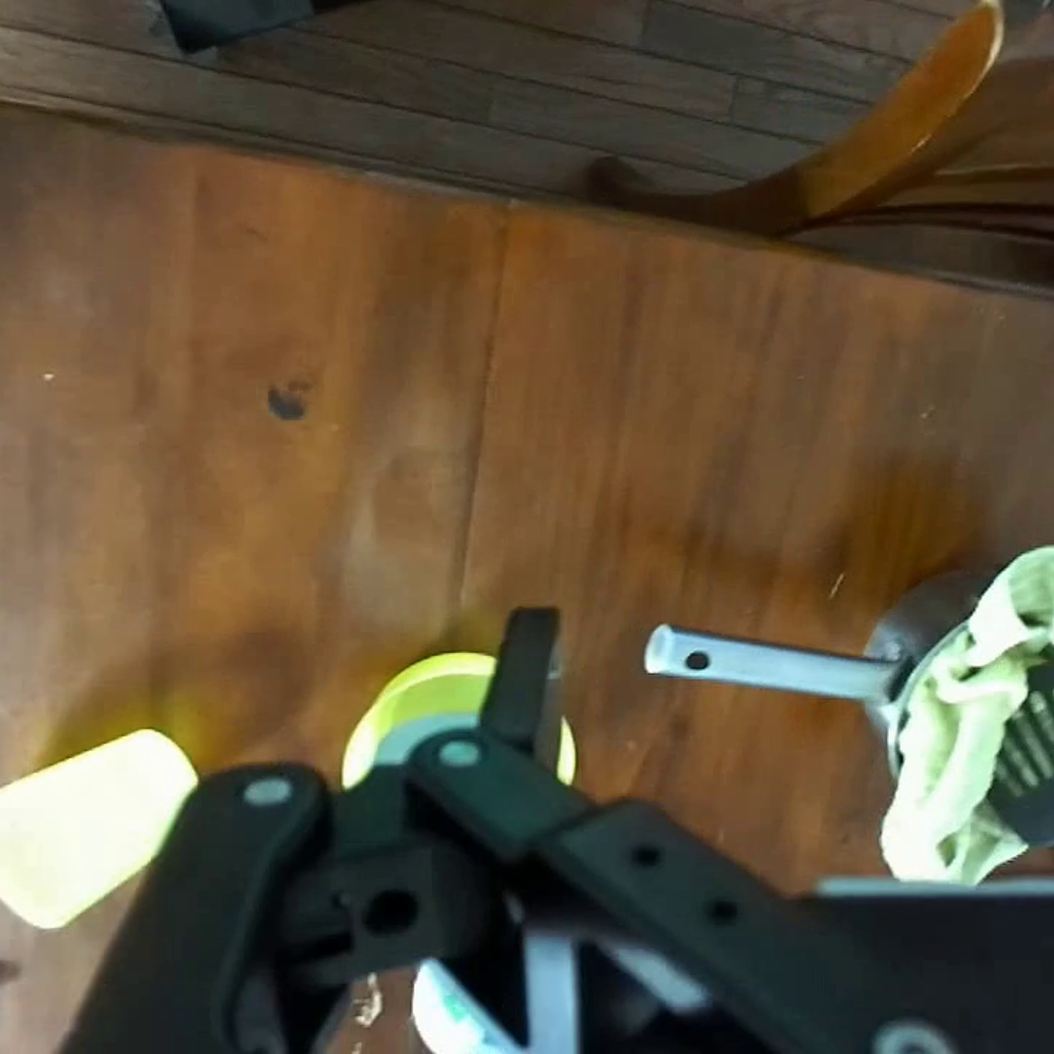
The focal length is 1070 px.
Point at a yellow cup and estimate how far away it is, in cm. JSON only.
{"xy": [66, 829], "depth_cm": 52.6}
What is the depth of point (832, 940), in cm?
8.0
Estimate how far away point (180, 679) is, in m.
0.57
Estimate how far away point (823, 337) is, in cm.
58.4
